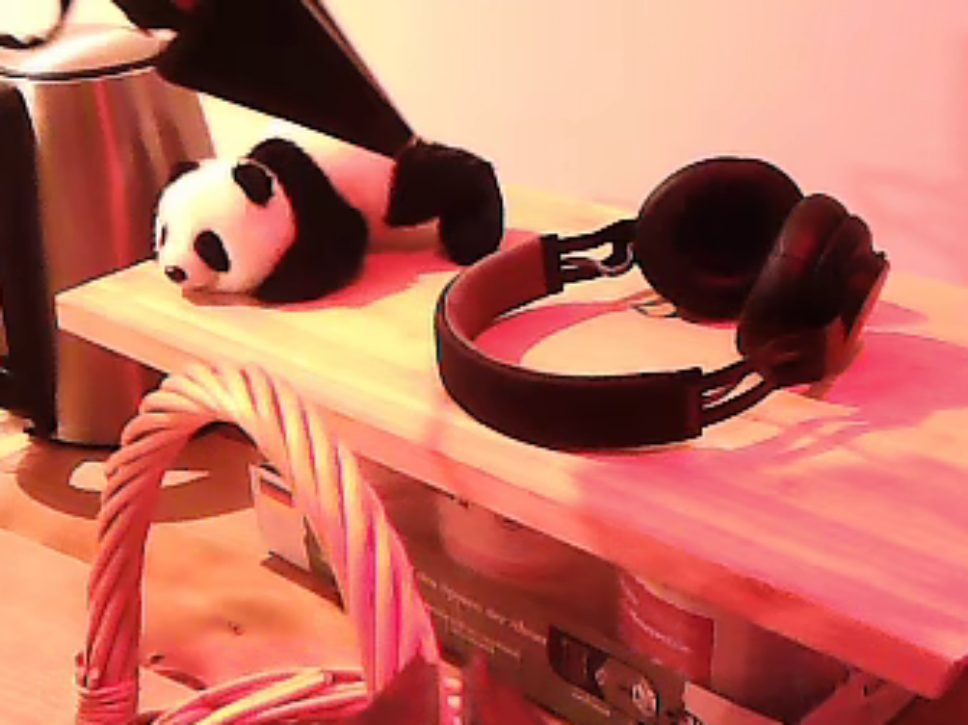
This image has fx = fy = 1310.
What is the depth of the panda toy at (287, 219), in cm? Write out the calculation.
True span: about 17.9 cm
Edge pixels: (157, 219), (501, 219)
Span in the image = 501 - 157 = 344 px
Distance from the camera = focal length * true span / span in the image = 1310 * 17.9 / 344 = 68.2 cm
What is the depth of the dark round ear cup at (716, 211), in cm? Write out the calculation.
True span: about 7.1 cm
Edge pixels: (670, 300), (744, 159)
Span in the image = sqrt((744 - 670)^2 + (300 - 159)^2) = 159 px
Distance from the camera = focal length * true span / span in the image = 1310 * 7.1 / 159 = 58.5 cm
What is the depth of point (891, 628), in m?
0.406
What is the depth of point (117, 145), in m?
0.756
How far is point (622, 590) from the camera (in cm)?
52.8
